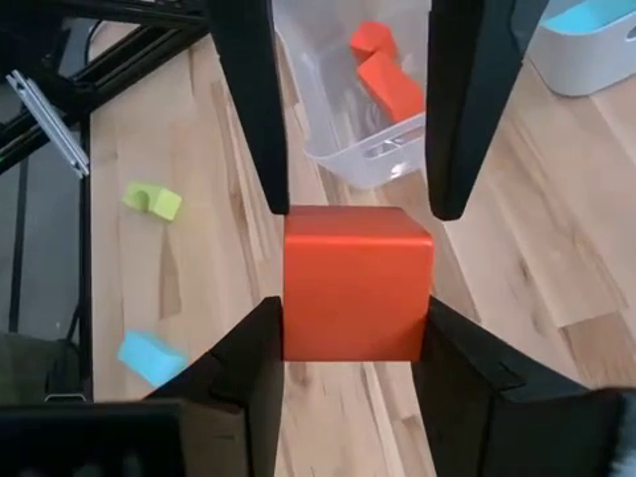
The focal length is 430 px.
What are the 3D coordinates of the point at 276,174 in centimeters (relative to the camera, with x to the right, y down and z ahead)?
(-0.9, -1.4, 9.4)

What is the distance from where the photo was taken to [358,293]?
0.289 feet

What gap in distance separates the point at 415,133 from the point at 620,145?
146 millimetres

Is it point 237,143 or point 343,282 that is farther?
point 237,143

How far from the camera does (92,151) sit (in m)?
0.597

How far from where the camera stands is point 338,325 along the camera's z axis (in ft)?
0.296

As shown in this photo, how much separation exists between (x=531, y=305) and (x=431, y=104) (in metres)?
0.250

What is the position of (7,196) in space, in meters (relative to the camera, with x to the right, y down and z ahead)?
(-1.810, -0.243, 2.419)

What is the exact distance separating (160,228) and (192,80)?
0.202 meters

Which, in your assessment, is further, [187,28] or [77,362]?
[187,28]

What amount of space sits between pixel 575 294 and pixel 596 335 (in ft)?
0.095

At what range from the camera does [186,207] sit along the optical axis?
19.02 inches

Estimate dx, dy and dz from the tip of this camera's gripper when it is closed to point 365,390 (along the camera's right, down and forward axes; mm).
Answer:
(30, 101, 229)

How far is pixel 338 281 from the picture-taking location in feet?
0.286

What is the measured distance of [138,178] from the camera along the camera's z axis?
1.754 ft

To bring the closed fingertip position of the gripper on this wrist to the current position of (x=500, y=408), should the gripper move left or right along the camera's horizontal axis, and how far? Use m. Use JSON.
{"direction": "right", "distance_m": 0.019}

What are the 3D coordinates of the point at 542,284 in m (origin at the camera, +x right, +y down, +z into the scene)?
(0.159, 0.032, 0.308)

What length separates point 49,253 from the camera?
2054mm

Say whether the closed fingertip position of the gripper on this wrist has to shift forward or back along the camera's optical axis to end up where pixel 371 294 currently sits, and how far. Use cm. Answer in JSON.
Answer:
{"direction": "back", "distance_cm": 2.1}

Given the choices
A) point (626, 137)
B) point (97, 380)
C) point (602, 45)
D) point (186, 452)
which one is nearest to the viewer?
point (186, 452)

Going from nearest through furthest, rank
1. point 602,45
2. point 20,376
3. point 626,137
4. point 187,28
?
point 602,45, point 626,137, point 20,376, point 187,28

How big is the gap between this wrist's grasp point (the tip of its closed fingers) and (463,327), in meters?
0.032

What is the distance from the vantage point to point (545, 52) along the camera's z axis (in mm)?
309

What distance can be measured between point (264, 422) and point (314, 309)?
0.078ft

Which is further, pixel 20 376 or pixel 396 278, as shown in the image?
pixel 20 376

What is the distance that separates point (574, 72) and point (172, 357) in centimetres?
40.5

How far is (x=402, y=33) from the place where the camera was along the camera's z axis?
16.78 inches
